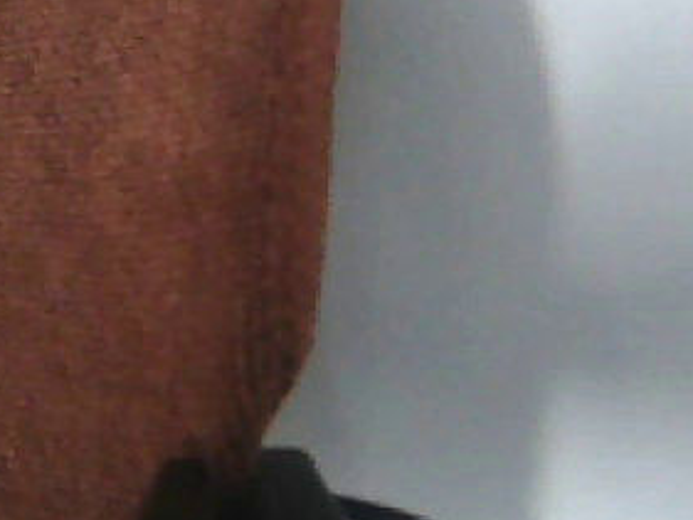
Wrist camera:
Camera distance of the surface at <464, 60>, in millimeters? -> 147 mm
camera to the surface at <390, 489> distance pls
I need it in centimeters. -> 17.5 cm
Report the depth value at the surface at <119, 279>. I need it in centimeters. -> 15.6 cm
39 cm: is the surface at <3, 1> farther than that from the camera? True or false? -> false
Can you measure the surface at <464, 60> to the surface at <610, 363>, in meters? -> 0.041 m
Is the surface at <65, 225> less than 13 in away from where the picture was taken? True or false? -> true
